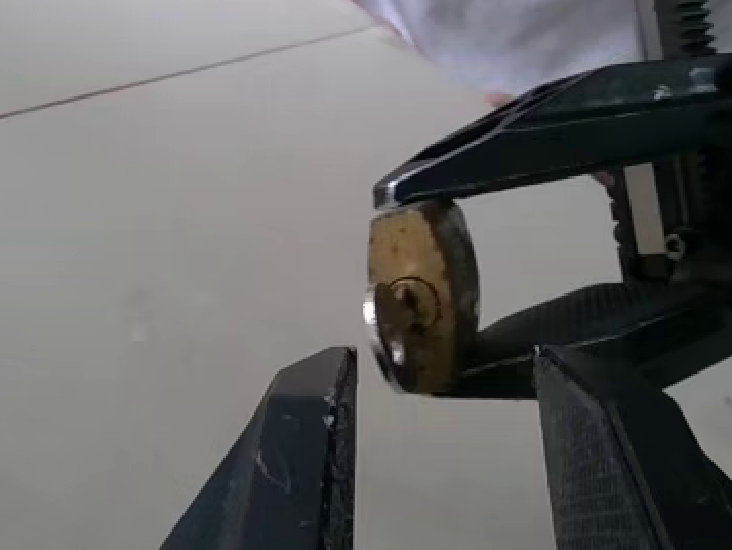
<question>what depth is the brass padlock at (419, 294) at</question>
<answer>~11.5cm</answer>
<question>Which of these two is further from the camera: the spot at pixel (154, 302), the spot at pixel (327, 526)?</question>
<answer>the spot at pixel (154, 302)</answer>
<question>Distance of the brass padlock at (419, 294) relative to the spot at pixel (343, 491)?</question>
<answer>~4.6cm</answer>
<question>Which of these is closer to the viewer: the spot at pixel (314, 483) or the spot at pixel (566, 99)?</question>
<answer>the spot at pixel (314, 483)</answer>
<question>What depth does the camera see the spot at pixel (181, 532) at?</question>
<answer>~6.9cm</answer>
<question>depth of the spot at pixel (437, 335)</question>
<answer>~11.5cm</answer>
